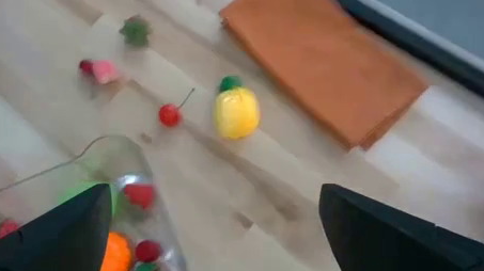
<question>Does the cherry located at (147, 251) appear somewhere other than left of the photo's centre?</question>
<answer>No</answer>
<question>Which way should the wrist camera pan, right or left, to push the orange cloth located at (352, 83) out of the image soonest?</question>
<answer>Left</answer>
